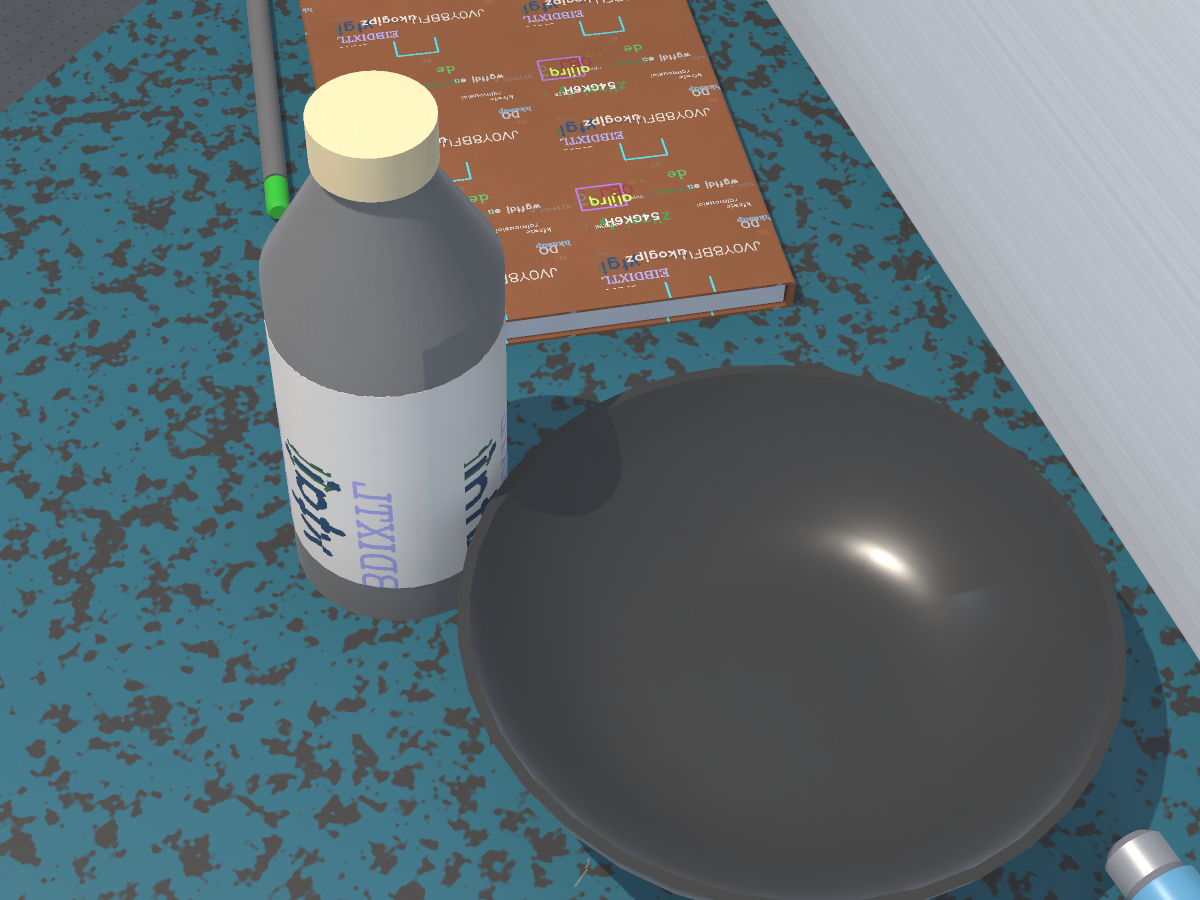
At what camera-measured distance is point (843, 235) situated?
65.5 centimetres

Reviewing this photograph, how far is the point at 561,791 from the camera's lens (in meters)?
0.492

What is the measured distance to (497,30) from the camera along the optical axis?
0.700m

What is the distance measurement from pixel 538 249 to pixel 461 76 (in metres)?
0.087

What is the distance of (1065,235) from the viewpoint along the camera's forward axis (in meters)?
0.565

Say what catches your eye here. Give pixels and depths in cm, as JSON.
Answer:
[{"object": "bowl", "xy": [791, 638], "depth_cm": 54.7}]

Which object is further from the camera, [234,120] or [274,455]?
[234,120]

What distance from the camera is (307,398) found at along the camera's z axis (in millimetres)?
491

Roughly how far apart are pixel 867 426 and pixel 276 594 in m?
0.169

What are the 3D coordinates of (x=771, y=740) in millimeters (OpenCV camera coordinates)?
(44, 75, 526)

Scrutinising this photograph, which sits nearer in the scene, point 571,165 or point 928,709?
point 928,709

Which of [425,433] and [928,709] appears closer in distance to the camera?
[425,433]

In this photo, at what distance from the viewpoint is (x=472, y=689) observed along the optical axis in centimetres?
48.8

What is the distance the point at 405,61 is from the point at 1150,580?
302mm

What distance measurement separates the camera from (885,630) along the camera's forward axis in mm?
550

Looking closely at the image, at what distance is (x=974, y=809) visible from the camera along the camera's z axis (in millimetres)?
503

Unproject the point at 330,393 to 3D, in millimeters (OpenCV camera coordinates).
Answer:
(-64, -14, 485)
